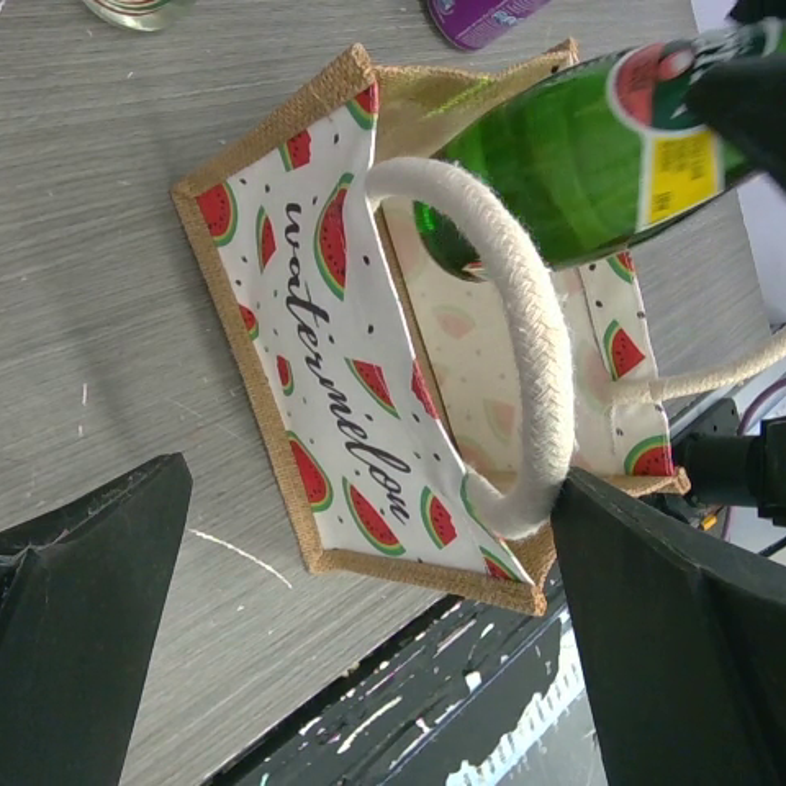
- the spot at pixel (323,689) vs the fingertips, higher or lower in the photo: lower
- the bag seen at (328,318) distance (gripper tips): 121 mm
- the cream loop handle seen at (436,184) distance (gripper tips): 70 mm
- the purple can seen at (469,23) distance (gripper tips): 387 mm
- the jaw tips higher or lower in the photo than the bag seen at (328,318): lower
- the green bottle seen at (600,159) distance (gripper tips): 123 mm
